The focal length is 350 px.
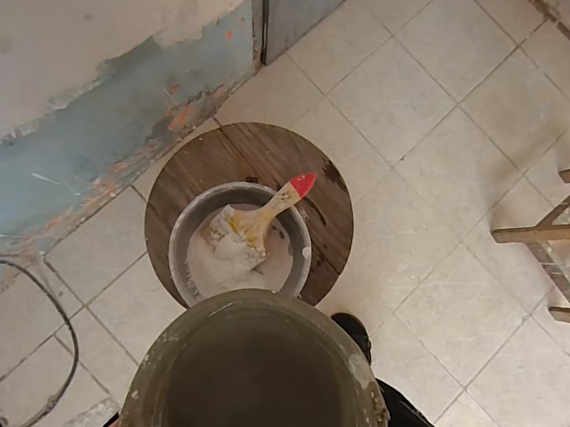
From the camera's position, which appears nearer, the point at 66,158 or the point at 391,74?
the point at 66,158

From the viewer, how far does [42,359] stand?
90.6cm

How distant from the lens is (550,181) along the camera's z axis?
3.528ft

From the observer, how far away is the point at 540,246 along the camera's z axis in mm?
907

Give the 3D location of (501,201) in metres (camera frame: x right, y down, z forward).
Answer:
(0.660, -0.035, 1.057)

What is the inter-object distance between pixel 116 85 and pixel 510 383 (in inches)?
49.77

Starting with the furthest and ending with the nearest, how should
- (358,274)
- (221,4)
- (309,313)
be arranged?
(358,274) > (221,4) > (309,313)

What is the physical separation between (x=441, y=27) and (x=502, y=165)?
46.7 cm

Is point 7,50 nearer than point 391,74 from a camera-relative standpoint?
Yes

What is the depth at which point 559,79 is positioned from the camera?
1091mm

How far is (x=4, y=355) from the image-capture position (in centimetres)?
90.5

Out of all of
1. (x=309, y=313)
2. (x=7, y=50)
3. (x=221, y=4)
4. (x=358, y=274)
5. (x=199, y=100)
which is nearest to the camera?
(x=309, y=313)

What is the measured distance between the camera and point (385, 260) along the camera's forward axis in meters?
1.016

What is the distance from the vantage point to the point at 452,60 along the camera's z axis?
106.3cm

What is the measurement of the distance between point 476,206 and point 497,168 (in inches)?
5.42

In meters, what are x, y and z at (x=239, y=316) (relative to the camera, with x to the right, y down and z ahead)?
(-0.054, 0.122, 0.410)

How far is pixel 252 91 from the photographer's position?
1.029 meters

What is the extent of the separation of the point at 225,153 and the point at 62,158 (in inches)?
14.43

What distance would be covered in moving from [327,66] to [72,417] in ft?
3.906

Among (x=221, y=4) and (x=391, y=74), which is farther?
(x=391, y=74)

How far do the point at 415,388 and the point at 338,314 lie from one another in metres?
0.303

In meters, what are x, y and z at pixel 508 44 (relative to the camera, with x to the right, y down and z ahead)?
(0.706, -0.533, 1.096)

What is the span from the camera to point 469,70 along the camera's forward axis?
1.069 meters
